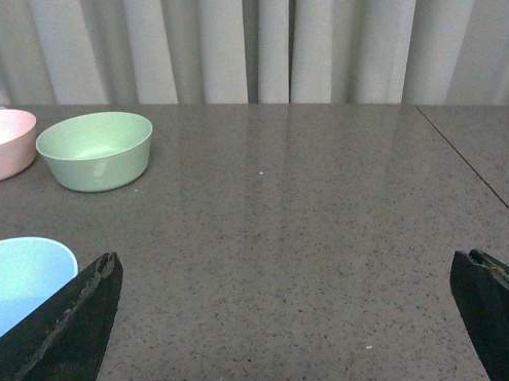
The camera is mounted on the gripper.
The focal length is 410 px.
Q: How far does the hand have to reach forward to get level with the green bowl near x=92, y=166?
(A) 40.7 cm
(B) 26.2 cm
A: B
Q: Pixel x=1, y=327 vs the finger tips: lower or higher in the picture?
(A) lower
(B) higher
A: A
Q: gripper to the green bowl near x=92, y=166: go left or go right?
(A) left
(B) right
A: A
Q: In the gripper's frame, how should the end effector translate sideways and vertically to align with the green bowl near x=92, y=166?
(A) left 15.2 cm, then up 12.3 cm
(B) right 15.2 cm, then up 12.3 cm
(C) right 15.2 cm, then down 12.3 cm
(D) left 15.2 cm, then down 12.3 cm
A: D
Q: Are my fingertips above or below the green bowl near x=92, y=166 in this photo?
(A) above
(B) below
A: B
